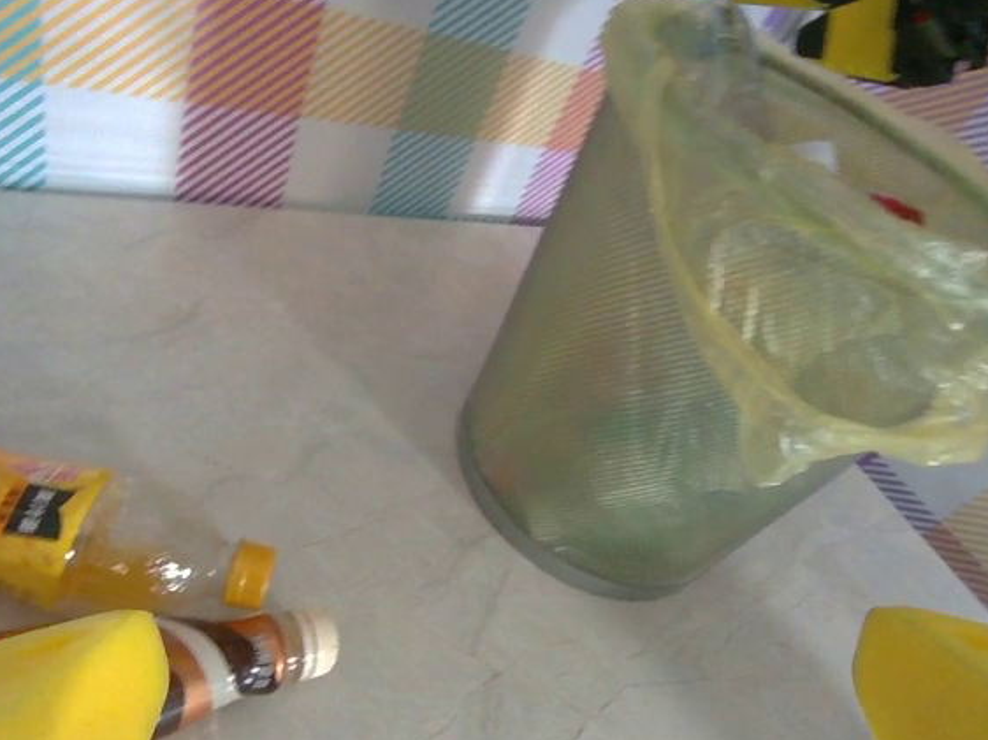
Query: Which side of the bin seen at <656, 452> is the brown bottle seen at <243, 658> on in the image, left or right?
Result: left
Query: Looking at this photo, which direction (right or left) should the gripper shift to line up with the orange juice bottle seen at <46, 526>?
Result: left
Query: Take the orange juice bottle seen at <46, 526> as the reference point: in the frame, is the brown bottle seen at <243, 658> up or down from it?
Result: down
